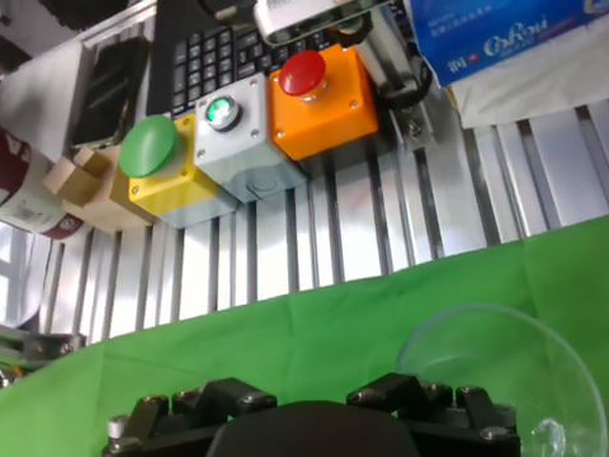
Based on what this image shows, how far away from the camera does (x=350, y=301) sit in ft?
1.383

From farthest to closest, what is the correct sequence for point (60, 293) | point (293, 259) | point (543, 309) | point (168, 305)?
1. point (60, 293)
2. point (168, 305)
3. point (293, 259)
4. point (543, 309)

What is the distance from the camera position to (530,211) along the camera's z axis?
391 mm

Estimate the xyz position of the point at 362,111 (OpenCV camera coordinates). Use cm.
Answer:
(4.3, -8.6, 41.9)

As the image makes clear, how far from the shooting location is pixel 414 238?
424mm

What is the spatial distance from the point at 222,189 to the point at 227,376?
15.9 cm

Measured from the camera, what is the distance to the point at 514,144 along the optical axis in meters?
0.418

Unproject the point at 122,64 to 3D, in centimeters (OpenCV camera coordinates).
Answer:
(-21.8, -19.7, 69.5)

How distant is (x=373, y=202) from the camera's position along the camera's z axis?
1.492 ft

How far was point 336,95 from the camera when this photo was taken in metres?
0.431

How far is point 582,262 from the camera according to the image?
35.3cm

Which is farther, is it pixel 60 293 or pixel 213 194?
pixel 60 293

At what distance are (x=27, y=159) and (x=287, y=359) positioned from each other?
1.030 ft

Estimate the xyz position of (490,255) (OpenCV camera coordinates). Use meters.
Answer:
(0.126, 0.018, 0.384)

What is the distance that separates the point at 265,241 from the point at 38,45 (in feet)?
2.074

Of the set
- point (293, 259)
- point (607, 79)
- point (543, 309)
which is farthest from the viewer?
point (293, 259)

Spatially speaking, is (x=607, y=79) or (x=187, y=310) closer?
(x=607, y=79)

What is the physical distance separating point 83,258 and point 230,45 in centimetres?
26.5

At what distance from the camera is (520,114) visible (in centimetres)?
42.0

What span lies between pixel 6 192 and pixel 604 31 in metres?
0.503

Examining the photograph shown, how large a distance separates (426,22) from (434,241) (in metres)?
0.153

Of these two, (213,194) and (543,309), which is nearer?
(543,309)

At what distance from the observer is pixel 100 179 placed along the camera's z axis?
533mm
